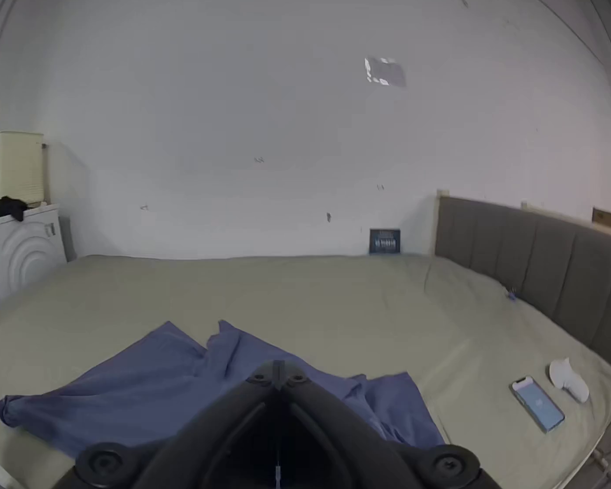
Compute the depth difference, the spot at 280,256 minus the spot at 175,290. Use m.
About 0.419 meters

Estimate how far from the lens the spot at 295,57 is. Use m.
About 1.036 meters

what depth is the spot at 429,242 at
Use m.
About 1.325 meters

